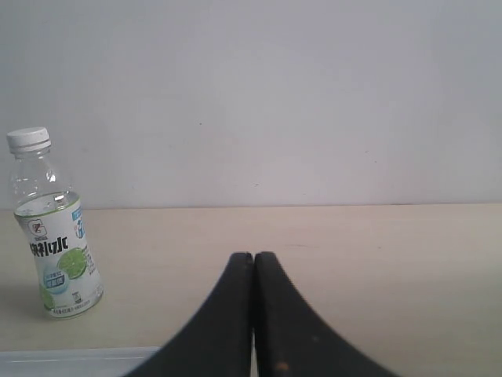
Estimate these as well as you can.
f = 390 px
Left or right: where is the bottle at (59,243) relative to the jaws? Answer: Going by the photo, left.
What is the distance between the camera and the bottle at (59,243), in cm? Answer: 41.9 centimeters.
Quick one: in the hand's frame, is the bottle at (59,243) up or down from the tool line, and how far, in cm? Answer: Go 14.4 centimeters down.
